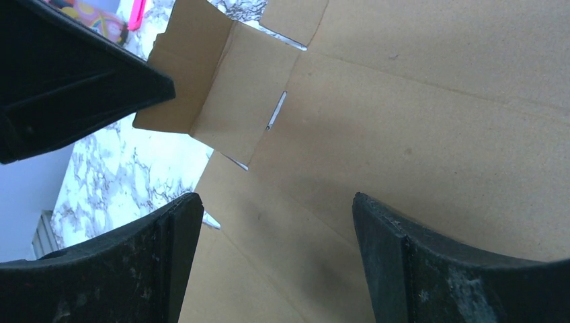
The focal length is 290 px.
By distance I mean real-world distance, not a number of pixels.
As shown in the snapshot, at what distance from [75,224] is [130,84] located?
0.389 metres

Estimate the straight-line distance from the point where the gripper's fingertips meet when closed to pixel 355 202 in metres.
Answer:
0.040

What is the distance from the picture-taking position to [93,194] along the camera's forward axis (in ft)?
1.334

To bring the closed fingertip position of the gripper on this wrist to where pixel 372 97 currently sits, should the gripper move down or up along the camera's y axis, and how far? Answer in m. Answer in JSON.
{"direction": "up", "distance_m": 0.055}

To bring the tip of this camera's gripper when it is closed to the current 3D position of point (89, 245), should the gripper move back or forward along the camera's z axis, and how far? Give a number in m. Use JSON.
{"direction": "back", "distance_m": 0.066}

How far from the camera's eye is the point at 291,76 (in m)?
0.201

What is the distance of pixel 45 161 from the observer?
0.530 m

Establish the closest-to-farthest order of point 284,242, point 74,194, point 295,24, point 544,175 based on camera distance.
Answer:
point 544,175, point 284,242, point 295,24, point 74,194

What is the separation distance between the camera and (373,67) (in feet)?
0.533

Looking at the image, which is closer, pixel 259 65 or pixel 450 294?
pixel 450 294

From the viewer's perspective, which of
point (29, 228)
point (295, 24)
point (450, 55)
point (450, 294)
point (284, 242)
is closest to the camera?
point (450, 294)

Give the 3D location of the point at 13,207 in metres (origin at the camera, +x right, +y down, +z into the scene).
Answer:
(-0.498, 0.080, 0.526)

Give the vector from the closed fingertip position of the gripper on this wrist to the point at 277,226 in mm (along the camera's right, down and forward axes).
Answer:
(0, 21, 35)

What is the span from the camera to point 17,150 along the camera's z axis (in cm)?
12.2

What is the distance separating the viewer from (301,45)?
0.657ft

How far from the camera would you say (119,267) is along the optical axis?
0.077 metres

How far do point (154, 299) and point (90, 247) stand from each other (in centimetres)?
3.0

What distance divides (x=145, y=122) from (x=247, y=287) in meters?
0.127

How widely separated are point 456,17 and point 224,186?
0.583 feet

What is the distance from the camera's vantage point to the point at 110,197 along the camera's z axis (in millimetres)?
366

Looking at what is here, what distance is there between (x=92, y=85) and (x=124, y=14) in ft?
1.353

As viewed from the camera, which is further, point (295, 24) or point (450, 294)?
point (295, 24)

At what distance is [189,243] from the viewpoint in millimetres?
131

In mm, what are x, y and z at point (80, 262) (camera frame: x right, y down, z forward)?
(-46, 22, 65)

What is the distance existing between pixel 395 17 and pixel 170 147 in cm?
22.9

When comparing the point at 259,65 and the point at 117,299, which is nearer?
the point at 117,299

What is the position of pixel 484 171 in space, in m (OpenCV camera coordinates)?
(0.082, 0.004, 0.120)
